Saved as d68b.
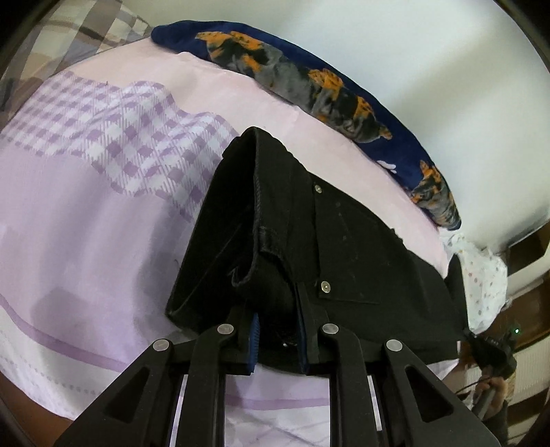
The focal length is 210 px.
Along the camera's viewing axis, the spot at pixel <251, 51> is 27.3 cm out.
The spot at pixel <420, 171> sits 46.2 cm from the camera.
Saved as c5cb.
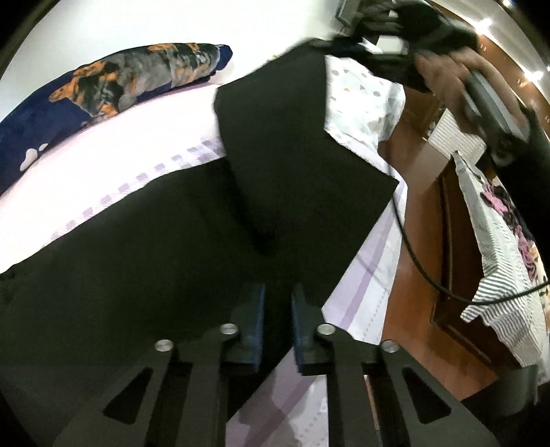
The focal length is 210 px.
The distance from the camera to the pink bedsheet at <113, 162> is 20.7 cm.
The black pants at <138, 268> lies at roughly 12.9 cm from the camera.
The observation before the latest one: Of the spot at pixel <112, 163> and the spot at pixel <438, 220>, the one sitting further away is the spot at pixel <438, 220>.
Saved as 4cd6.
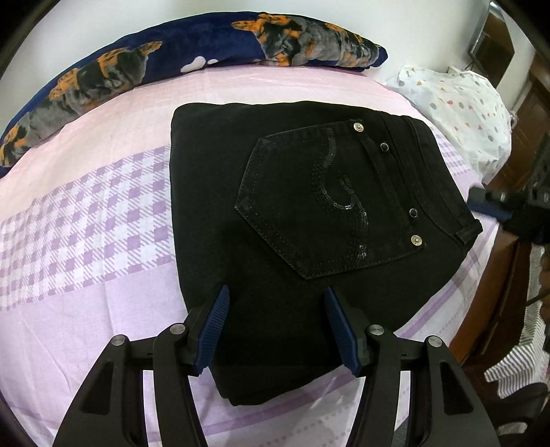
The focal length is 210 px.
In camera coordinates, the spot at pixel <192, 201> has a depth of 13.2 cm.
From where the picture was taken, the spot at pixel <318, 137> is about 15.6 cm away.
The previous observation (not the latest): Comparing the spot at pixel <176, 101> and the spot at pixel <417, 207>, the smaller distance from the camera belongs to the spot at pixel <176, 101>.
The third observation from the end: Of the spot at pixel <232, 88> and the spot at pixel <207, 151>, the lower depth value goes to the spot at pixel <207, 151>.
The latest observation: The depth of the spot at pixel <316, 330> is 11.3 cm.
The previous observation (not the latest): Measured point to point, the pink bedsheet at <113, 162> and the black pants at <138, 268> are 18.2 cm apart.
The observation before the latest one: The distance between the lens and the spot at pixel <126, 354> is 9.3 cm.
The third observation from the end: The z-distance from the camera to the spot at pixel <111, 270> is 10.4 cm.
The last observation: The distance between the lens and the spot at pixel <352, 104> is 31.4 cm.
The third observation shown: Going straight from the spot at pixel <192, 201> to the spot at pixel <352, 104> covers 33.9 cm.
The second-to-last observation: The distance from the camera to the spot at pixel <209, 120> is 30.8 cm.
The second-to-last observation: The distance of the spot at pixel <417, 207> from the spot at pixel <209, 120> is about 140.9 cm.
